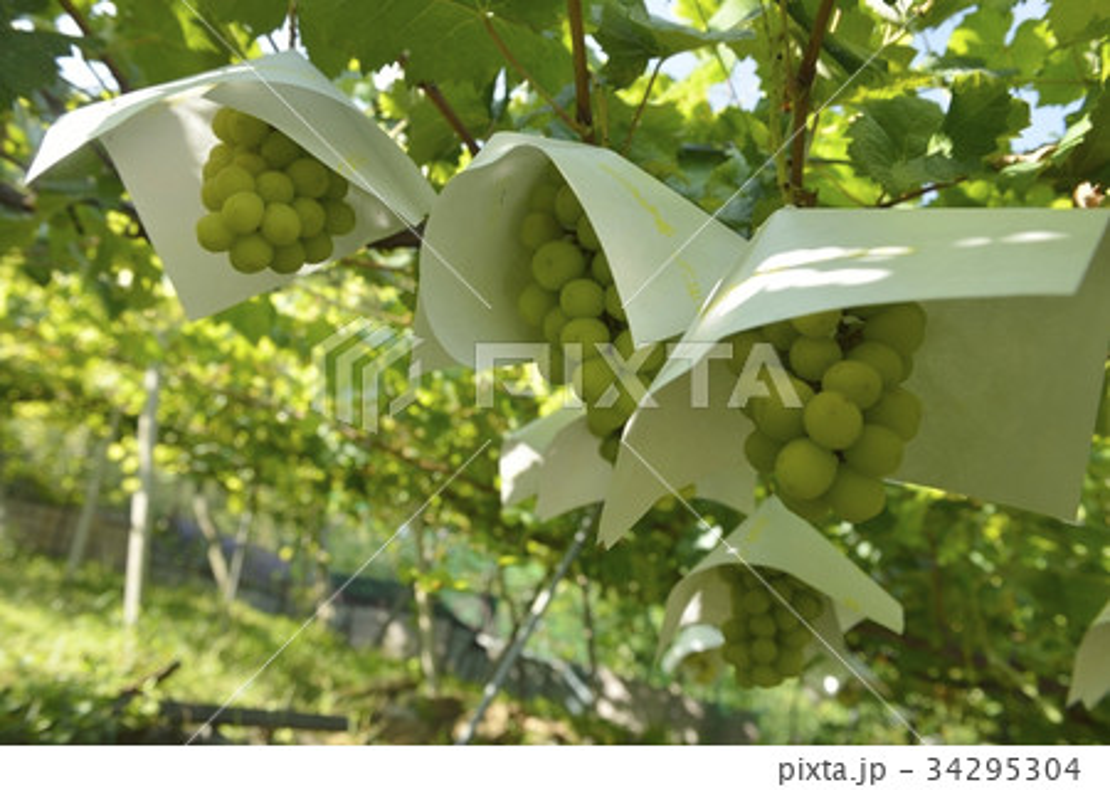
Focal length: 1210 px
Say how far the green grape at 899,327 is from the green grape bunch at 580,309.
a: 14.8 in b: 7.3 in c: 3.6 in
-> b
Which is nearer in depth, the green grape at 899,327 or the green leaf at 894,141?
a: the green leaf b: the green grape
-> b
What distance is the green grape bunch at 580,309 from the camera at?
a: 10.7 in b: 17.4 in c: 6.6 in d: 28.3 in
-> d
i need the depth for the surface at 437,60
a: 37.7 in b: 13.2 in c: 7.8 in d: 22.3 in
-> a
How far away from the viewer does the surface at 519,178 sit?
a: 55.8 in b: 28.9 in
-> b
